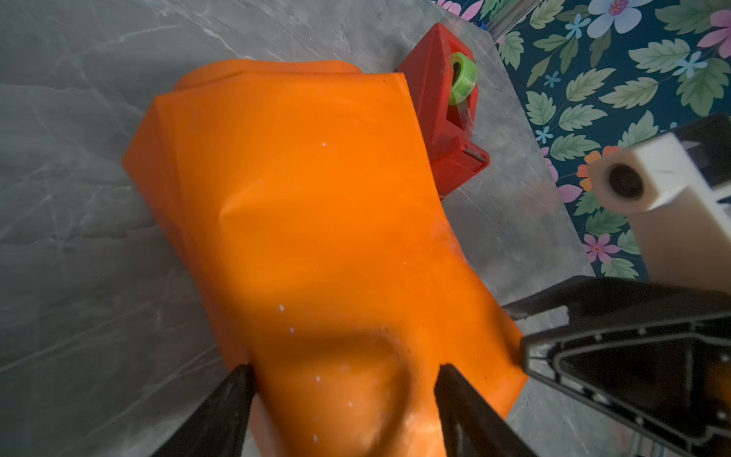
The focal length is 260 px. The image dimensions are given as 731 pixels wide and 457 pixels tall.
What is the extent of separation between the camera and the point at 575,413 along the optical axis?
1.102 ft

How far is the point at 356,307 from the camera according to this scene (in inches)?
3.99

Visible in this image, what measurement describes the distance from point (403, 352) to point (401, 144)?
0.322ft

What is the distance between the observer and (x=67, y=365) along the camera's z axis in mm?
104

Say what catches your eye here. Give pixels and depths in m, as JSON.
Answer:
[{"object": "paper", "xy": [313, 217], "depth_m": 0.104}]

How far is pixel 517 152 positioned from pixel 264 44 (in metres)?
0.44

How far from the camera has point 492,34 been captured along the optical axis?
0.64m

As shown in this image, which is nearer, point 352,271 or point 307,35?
point 352,271

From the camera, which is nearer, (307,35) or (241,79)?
(241,79)

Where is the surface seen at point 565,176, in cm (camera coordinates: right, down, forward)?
(42.9, -10.4, 59.1)

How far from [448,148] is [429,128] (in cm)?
3.3

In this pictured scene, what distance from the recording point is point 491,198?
0.38m

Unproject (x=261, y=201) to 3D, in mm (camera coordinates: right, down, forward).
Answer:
(-39, -9, 94)

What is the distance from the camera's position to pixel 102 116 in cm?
13.7

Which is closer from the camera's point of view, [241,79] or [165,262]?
[241,79]

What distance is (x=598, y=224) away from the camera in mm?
563

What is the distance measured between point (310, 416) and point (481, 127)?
44.6 cm

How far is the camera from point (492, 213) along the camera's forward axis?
0.36 m
